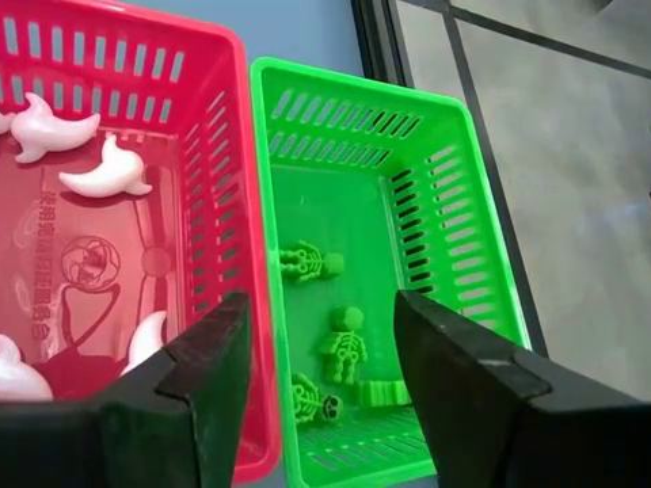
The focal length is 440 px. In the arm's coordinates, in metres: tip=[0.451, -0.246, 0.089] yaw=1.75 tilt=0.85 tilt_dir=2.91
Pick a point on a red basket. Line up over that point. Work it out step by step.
Red basket: at (48, 271)
Where the gripper would land: (271, 339)
Error right in the picture ~ -0.067 m
Error up in the picture ~ 0.028 m
Picture right, in the arm's axes = (cos(yaw), sin(yaw)) = (cos(1.75), sin(1.75)) = (-0.178, 0.984)
Picture up, in the arm's axes = (-sin(yaw), cos(yaw)) = (-0.984, -0.178)
Move = error right * picture right + error up * picture up = -0.067 * (-0.178, 0.984) + 0.028 * (-0.984, -0.178) = (-0.016, -0.071) m
New position = tip + move = (0.451, -0.246) + (-0.016, -0.071) = (0.435, -0.317) m
Distance to move = sqrt((-0.016)**2 + (-0.071)**2) = 0.073 m
Lined up to begin with (within 0.02 m)? 0.073 >= 0.02, so no
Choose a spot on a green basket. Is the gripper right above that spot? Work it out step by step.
Green basket: at (414, 244)
Where the gripper would land: (271, 339)
Error right in the picture ~ 0.095 m
Error up in the picture ~ 0.062 m
Picture right, in the arm's axes = (cos(yaw), sin(yaw)) = (cos(1.75), sin(1.75)) = (-0.178, 0.984)
Picture up, in the arm's axes = (-sin(yaw), cos(yaw)) = (-0.984, -0.178)
Move = error right * picture right + error up * picture up = 0.095 * (-0.178, 0.984) + 0.062 * (-0.984, -0.178) = (-0.078, 0.082) m
New position = tip + move = (0.451, -0.246) + (-0.078, 0.082) = (0.373, -0.164) m
Distance to move = sqrt((-0.078)**2 + 0.082**2) = 0.113 m
Lined up (within 0.02 m)? 0.113 >= 0.02, so no
